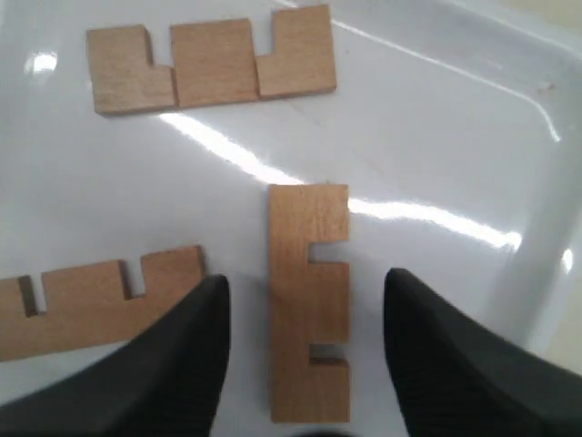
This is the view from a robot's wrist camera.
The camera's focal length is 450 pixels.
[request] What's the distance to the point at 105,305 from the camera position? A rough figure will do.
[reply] 14 cm
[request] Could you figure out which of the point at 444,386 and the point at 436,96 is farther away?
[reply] The point at 436,96
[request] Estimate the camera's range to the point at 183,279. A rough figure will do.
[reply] 14 cm
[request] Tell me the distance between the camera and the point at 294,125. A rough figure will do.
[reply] 15 cm
